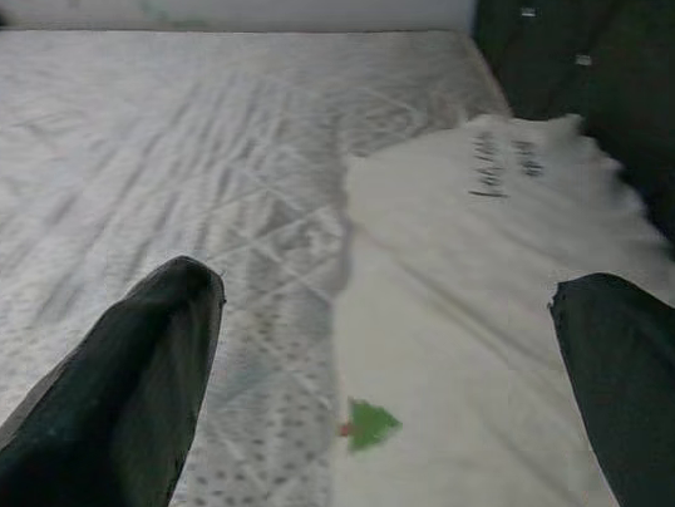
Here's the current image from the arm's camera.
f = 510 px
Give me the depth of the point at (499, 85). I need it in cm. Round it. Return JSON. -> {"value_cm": 105}
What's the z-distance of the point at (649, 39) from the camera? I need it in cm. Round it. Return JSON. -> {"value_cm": 53}
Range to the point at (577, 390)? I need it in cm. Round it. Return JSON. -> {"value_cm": 10}
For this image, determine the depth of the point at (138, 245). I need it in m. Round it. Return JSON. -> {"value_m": 0.69}
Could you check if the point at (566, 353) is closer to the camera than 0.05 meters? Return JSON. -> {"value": false}
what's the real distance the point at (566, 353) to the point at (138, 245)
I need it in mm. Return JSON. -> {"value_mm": 671}
